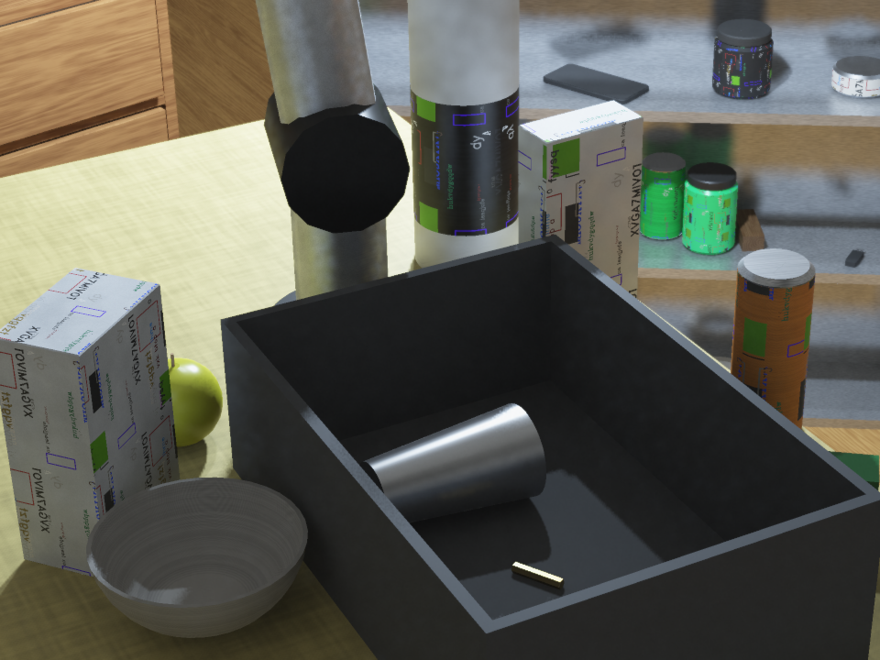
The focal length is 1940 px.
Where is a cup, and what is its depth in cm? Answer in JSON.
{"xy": [464, 467], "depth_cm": 126.9}
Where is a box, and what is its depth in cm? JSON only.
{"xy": [84, 409], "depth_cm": 119.1}
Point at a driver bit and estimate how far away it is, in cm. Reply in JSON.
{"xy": [537, 576], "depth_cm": 123.8}
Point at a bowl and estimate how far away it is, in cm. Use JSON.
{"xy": [198, 555], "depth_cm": 126.3}
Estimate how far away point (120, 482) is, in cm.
124.8
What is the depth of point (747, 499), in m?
1.237
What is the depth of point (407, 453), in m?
1.270
